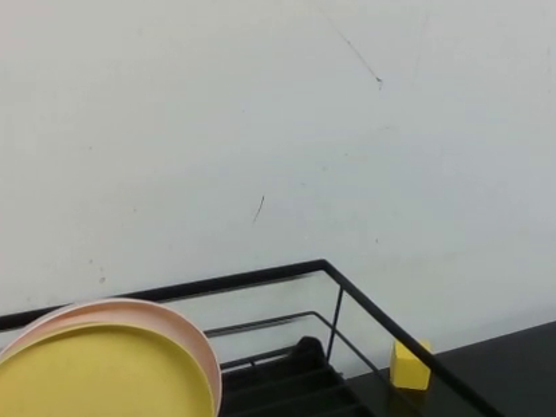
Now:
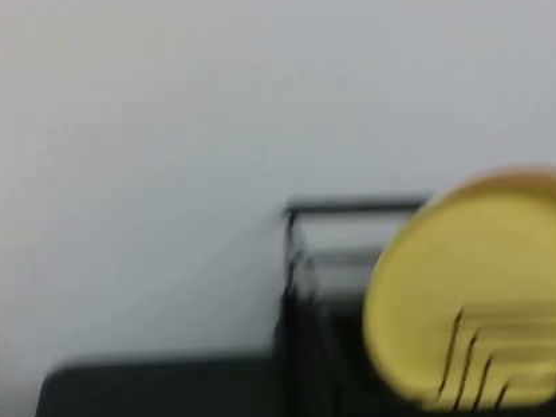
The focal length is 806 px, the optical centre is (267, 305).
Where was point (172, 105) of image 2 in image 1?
out of view
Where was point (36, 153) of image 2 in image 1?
out of view
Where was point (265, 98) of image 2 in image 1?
out of view
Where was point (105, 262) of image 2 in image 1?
out of view
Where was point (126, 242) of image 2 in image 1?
out of view
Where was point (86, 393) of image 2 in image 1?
out of view
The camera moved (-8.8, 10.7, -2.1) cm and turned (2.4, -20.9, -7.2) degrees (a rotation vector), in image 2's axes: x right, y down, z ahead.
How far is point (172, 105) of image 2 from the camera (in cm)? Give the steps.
In image 1: out of view, so can't triangulate
Estimated depth ~ 61.6 cm
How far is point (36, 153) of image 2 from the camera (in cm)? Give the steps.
In image 1: out of view, so can't triangulate
Estimated depth ~ 62.4 cm
